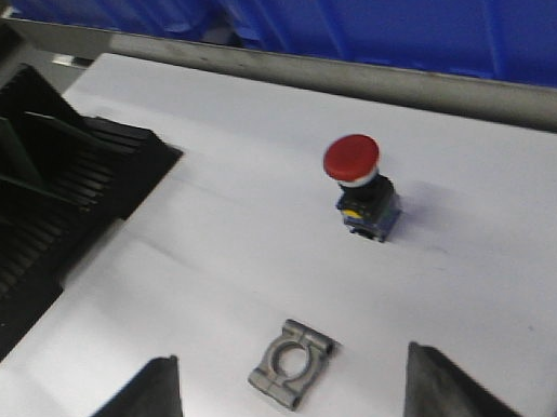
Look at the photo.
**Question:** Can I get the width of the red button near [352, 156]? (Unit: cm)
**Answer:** 3.7 centimetres.

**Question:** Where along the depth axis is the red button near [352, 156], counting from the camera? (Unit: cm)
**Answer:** 34.7 centimetres.

